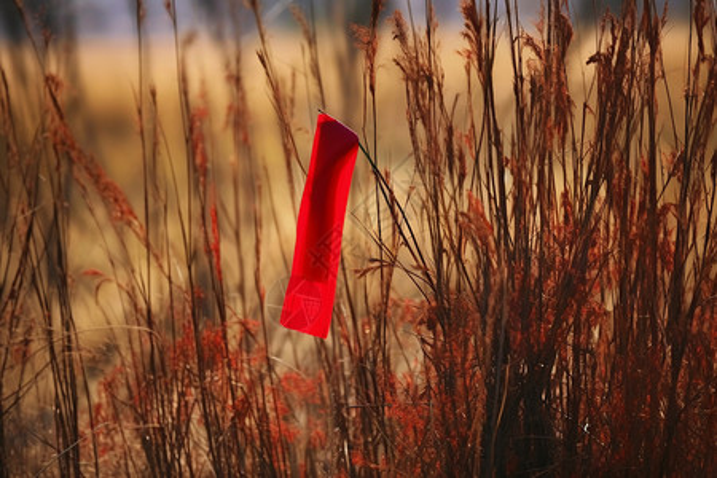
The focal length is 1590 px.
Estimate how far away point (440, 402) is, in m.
1.146
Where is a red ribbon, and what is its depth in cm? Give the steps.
Pixel: (321, 230)
Edges: (305, 332), (336, 121)
Apparent size = sqrt((336 - 305)**2 + (332 - 121)**2) = 213 px
Real size ~ 15.0 cm
Distance = focal length * real size / apparent size = 1590 * 15.0 / 213 = 112.0 cm
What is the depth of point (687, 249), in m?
1.147
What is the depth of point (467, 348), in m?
1.123
